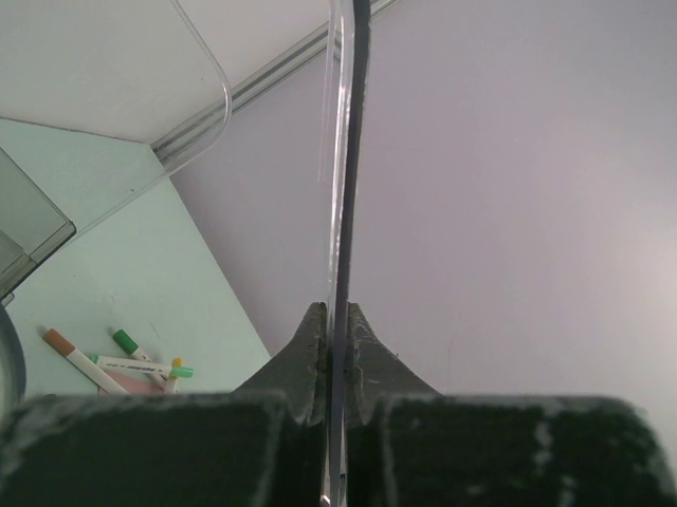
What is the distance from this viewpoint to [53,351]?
1.496 feet

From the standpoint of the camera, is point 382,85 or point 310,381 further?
point 382,85

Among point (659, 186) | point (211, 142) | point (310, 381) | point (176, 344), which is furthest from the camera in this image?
point (211, 142)

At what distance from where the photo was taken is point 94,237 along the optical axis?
23.22 inches

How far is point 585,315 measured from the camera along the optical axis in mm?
765

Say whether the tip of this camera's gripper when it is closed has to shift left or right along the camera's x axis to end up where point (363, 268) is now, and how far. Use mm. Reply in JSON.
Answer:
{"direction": "right", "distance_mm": 46}

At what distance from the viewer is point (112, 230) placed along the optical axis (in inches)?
24.67

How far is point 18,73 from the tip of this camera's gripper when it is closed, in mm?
543

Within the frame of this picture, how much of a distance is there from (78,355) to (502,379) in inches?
26.36

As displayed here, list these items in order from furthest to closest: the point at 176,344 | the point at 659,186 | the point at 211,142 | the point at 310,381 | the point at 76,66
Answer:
1. the point at 211,142
2. the point at 659,186
3. the point at 176,344
4. the point at 76,66
5. the point at 310,381

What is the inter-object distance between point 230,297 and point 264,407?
80.8 centimetres

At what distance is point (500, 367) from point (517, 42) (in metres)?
0.552

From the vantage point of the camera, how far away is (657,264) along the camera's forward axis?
2.398 ft

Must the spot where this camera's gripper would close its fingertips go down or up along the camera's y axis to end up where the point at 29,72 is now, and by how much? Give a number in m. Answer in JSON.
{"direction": "up", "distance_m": 0.220}

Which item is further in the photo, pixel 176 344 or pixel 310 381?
pixel 176 344

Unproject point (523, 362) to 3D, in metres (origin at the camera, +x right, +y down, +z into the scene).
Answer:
(0.327, 0.194, 0.798)

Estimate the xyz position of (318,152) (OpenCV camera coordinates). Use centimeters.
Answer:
(-3.5, -18.2, 82.4)

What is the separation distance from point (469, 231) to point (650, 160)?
11.87 inches

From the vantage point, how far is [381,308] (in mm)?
838

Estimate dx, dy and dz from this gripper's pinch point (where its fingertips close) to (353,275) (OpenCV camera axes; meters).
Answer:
(0.028, 0.022, 0.691)

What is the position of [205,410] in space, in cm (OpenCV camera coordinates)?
(-1.0, 1.2, 3.4)

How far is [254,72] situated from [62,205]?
1.310ft

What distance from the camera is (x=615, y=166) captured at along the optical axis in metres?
0.726

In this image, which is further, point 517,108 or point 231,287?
point 231,287

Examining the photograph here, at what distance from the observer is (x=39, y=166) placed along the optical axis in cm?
56.4

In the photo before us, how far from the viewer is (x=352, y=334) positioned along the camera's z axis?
0.356 feet

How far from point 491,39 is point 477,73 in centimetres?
5.6
